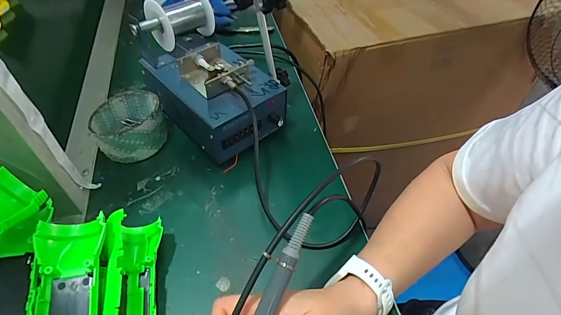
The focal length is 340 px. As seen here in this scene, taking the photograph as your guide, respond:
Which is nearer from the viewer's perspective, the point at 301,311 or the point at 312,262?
the point at 301,311

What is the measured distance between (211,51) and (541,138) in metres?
0.372

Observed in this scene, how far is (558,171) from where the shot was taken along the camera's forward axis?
22.8cm

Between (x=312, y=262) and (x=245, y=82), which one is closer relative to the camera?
(x=312, y=262)

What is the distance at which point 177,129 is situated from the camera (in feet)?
1.529

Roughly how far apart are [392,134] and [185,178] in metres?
0.461

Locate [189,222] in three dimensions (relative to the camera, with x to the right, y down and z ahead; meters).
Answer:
(-0.102, 0.072, 0.385)

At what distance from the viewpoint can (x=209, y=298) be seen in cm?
32.9

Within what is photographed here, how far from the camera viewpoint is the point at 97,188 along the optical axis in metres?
0.401

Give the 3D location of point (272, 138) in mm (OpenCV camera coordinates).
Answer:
(-11, -26, 469)

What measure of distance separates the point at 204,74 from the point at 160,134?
9.6 centimetres

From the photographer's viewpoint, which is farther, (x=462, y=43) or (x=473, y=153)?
(x=462, y=43)

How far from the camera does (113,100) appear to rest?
0.446 m

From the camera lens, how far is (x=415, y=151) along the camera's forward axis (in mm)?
788

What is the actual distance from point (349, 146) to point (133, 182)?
1.470ft

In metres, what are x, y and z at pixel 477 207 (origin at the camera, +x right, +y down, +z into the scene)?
(0.187, 0.047, 0.326)

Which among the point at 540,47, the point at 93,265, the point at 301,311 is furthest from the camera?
the point at 540,47

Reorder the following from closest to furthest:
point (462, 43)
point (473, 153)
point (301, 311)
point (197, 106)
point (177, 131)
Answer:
point (301, 311) < point (473, 153) < point (197, 106) < point (177, 131) < point (462, 43)

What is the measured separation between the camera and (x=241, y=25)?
64.9 cm

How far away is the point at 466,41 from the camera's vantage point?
59.3 centimetres

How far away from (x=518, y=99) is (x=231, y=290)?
792 mm

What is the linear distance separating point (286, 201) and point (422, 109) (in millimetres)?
405

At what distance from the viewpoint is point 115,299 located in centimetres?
27.0
